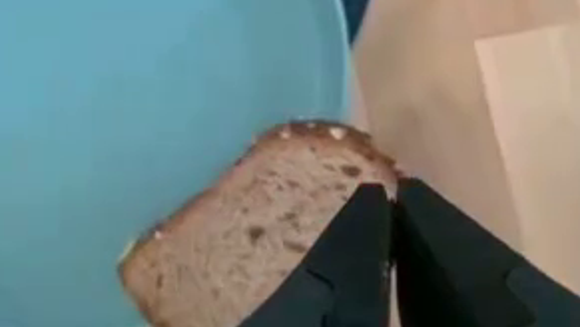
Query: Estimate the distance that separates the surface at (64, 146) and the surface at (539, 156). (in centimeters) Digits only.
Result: 17.6
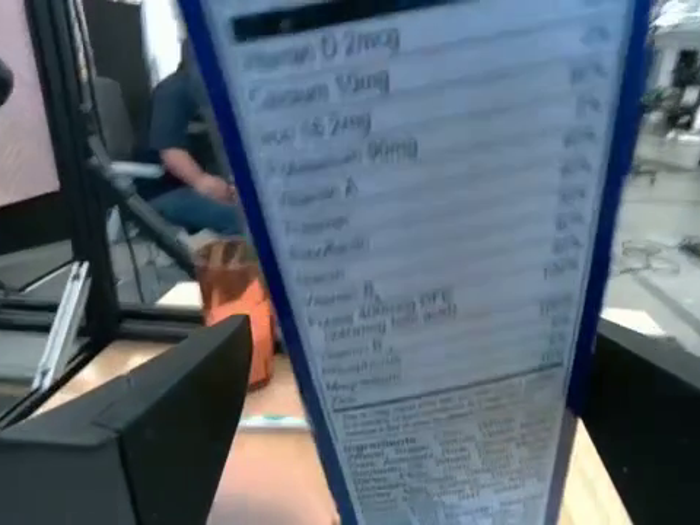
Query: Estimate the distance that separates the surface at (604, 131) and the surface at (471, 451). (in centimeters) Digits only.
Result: 6.3
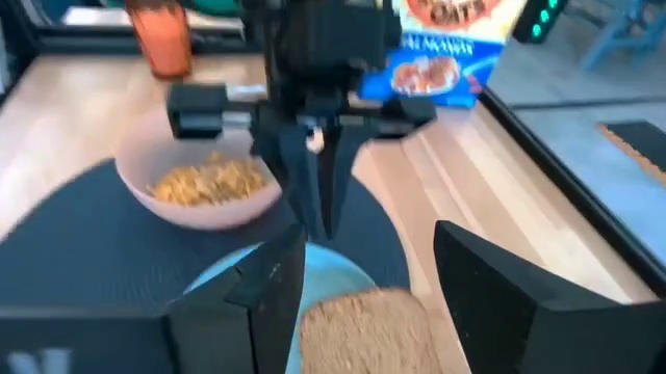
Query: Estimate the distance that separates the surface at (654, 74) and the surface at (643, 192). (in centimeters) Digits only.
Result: 185.7
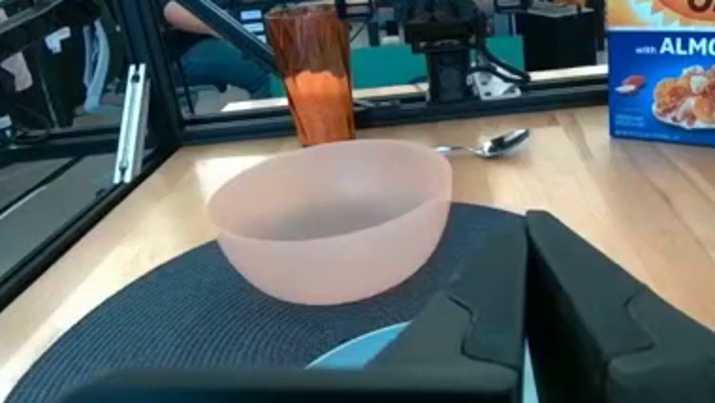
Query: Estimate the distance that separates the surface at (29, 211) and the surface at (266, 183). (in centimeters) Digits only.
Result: 31.3
